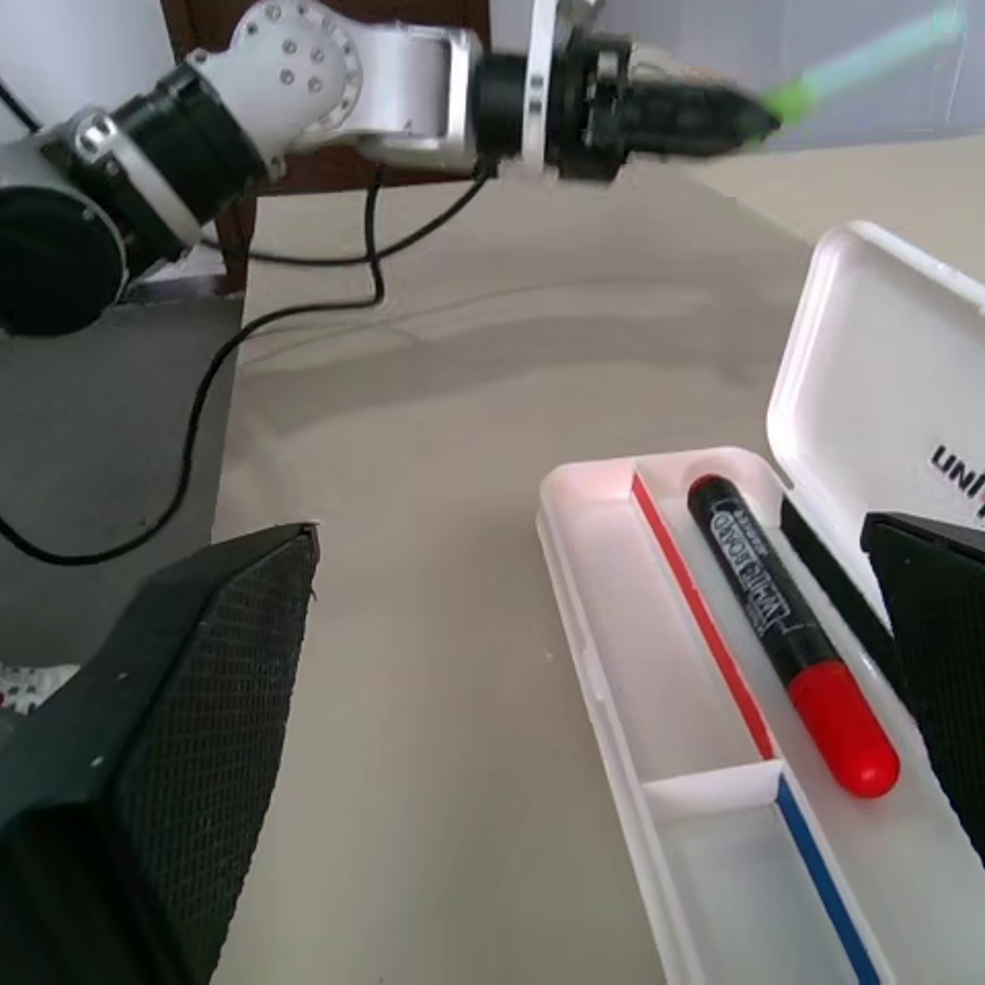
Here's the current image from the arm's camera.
the red marker at pixel (856, 750) span across = 0.7 in
the red marker at pixel (856, 750) depth (from camera) = 8.2 in
